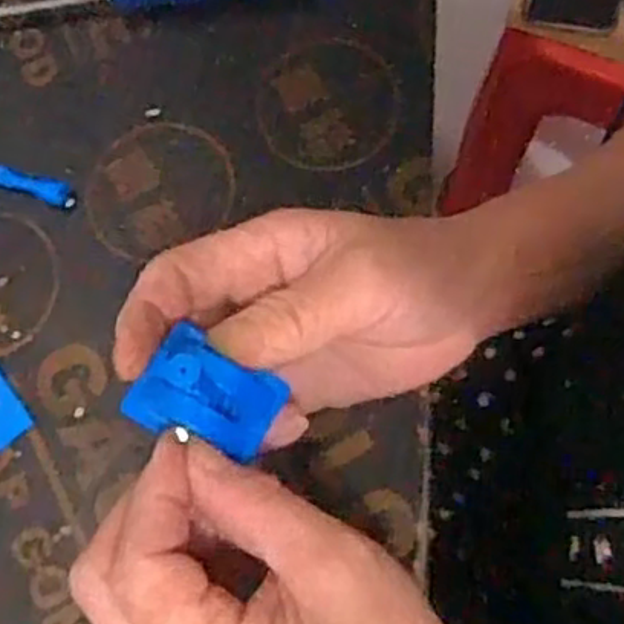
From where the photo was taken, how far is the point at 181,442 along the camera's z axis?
0.302 m

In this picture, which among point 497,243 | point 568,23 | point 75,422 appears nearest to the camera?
point 497,243

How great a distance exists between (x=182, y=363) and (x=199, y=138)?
14.1 centimetres

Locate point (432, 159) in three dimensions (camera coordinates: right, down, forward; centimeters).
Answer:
(5.2, -6.6, 40.3)

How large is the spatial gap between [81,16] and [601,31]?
0.481 m

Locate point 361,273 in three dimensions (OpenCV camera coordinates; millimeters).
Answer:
(17, -13, 322)

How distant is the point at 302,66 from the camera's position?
1.362ft

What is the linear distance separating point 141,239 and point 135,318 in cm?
10.2

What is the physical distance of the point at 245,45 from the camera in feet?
1.367

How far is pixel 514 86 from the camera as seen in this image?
2.615 ft

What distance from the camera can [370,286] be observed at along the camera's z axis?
32.1 cm

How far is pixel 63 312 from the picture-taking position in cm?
41.1

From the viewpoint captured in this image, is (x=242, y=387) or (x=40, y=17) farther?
(x=40, y=17)

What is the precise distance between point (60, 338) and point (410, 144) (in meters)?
0.169

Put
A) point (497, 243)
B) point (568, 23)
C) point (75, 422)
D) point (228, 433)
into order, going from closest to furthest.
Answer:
point (228, 433) < point (497, 243) < point (75, 422) < point (568, 23)

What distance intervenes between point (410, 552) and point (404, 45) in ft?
0.706

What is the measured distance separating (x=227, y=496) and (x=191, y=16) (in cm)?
22.8

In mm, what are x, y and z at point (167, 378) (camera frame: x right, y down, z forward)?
(-45, 21, 312)

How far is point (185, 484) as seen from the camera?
0.953ft

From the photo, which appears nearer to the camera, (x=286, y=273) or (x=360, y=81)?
(x=286, y=273)

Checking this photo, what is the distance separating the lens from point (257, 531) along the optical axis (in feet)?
0.939

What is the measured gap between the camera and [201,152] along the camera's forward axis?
41.8cm

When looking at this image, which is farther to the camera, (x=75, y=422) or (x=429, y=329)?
(x=75, y=422)
